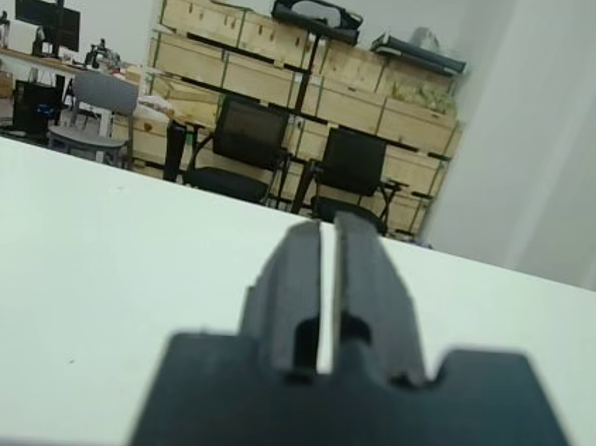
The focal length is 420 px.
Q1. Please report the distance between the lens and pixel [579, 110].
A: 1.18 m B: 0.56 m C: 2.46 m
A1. C: 2.46 m

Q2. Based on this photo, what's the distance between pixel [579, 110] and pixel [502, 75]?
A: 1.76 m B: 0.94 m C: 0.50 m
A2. C: 0.50 m

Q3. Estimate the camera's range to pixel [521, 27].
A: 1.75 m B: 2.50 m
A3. B: 2.50 m

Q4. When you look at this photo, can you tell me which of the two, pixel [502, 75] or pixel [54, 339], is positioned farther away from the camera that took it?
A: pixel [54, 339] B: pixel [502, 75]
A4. B: pixel [502, 75]

